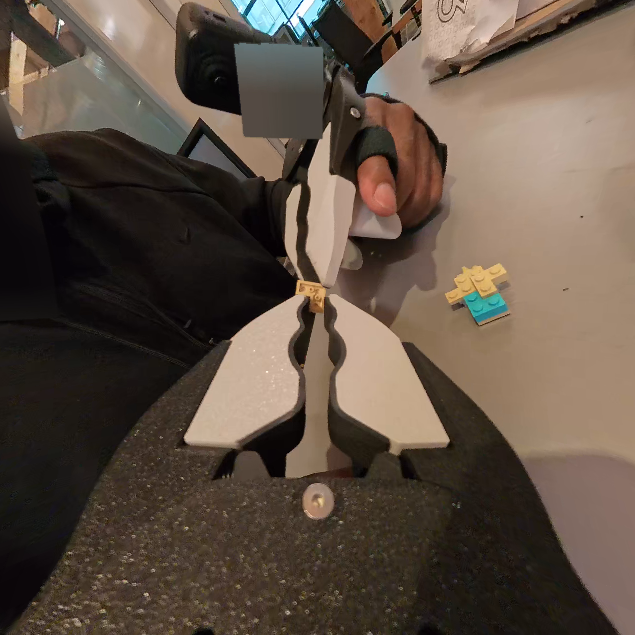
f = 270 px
Q: Report the depth value at point (559, 283). (Unit: inches)
A: 5.3 in
Q: How far does the camera sit from point (70, 47), in inches?
A: 73.6 in
Q: Looking at this photo, what's the depth of point (483, 312), in inches?
A: 5.6 in
Q: Guess how far point (605, 453) is from the lens. (Unit: inches)
A: 3.8 in
Q: Estimate the true distance between point (396, 341) and point (559, 283). (Unit: inches)
A: 4.2 in
Q: Could you figure out which of point (396, 341) and point (554, 151) is farther away?
A: point (554, 151)
Q: Could you estimate how far point (524, 269) is from the camera, in inches?
A: 6.0 in
Q: What is the distance between point (605, 453) and point (70, 47), measured point to point, in inches?
A: 126.3 in
